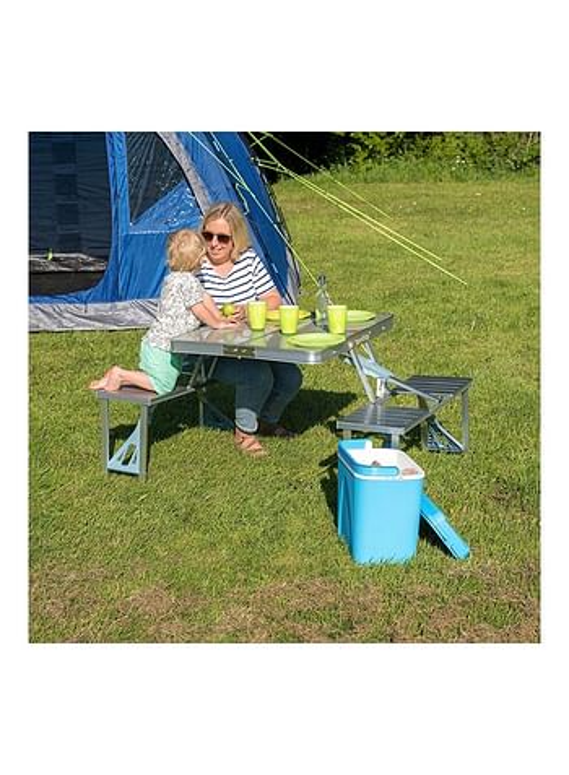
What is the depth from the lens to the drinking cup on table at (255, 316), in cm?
440.6
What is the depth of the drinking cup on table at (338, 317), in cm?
428.5
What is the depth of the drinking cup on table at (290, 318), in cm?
432.8
